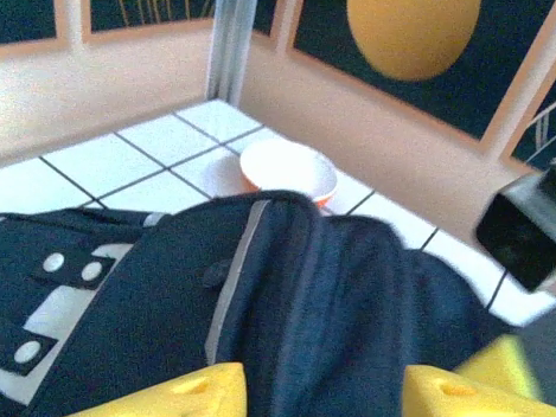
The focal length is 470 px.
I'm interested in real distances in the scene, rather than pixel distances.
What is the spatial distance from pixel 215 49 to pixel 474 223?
47.6cm

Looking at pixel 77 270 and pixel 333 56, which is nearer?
pixel 77 270

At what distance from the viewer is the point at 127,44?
62.0cm

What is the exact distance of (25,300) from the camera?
0.326m

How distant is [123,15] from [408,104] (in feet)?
1.251

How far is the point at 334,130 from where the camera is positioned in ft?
2.338

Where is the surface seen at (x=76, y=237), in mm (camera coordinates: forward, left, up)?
(361, 150, -22)

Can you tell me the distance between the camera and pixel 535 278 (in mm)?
197

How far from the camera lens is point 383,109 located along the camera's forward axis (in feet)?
2.149

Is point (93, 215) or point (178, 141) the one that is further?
point (178, 141)

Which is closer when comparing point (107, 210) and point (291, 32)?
point (107, 210)

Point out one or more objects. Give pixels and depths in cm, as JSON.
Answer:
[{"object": "white tiled table", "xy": [116, 161], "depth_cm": 57.5}, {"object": "orange-and-white bowl", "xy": [288, 173], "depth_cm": 58.3}, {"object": "grey buckle patches", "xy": [29, 351], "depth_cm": 29.8}]

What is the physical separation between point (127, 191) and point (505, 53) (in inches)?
18.40

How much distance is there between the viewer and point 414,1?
0.580 metres

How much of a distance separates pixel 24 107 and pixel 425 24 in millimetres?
487

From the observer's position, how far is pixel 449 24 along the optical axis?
0.565 metres

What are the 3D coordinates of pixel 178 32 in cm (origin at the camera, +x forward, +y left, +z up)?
(67.8, 14.0, 24.9)

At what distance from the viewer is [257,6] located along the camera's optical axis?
71.6 cm
